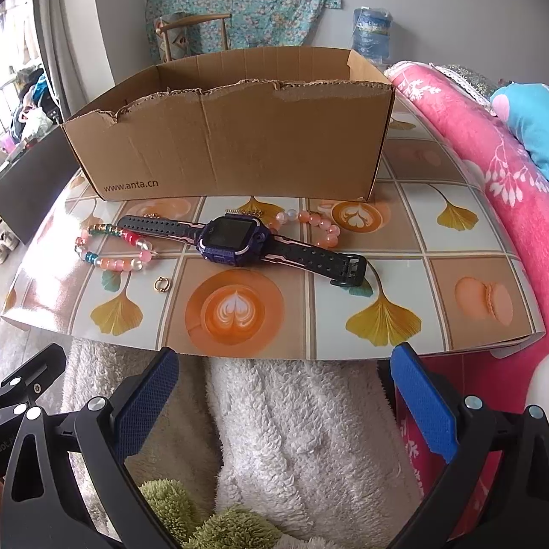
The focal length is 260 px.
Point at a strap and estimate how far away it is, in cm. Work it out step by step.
Location: (346, 270)
Endpoints: (262, 249), (364, 274)
Size in the image = sqrt((364 - 262)^2 + (274 - 249)^2) = 105 px
Actual size: about 7.5 cm
Distance = focal length * actual size / size in the image = 260 * 7.5 / 105 = 18.6 cm
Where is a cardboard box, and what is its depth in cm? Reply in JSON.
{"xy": [258, 121], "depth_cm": 17.3}
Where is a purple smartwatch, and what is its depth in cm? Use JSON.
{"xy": [232, 239], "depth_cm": 18.9}
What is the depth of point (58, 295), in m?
0.184
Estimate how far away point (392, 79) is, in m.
0.547
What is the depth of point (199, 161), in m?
0.208
